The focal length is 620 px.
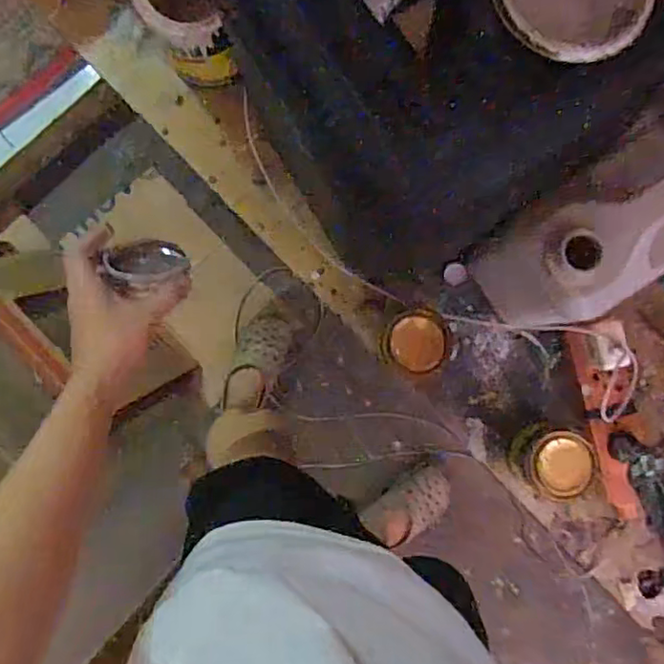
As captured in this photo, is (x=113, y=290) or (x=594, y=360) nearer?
(x=113, y=290)

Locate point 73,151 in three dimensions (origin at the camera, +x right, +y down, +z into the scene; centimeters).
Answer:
(-57.2, -40.0, 138.1)

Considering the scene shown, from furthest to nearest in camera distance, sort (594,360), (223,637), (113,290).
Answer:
1. (594,360)
2. (113,290)
3. (223,637)

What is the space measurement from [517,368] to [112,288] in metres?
0.428

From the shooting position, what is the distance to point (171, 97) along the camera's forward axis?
0.696 m

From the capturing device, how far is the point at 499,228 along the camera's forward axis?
66.4cm

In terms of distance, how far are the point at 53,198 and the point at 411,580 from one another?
1211 millimetres

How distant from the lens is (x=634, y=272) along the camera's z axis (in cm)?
48.1

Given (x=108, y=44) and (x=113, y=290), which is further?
(x=108, y=44)

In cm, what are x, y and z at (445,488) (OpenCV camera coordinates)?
(24.2, 33.1, 131.9)

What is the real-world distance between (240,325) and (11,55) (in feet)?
2.408

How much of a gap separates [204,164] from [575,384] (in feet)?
1.562

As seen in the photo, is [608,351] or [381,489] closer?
[608,351]

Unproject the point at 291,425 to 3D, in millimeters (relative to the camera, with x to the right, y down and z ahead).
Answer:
(-84, 197, 1320)

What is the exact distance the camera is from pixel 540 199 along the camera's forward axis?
2.098 ft

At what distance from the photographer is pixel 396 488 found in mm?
1297

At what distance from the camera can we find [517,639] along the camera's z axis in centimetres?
129.4

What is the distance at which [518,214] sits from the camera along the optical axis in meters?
0.652

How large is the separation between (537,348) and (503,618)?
85.7cm

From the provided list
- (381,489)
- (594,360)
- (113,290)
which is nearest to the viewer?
(113,290)

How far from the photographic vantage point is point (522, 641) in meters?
1.298

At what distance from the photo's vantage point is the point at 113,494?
493mm

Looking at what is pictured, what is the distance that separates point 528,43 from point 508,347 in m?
0.387
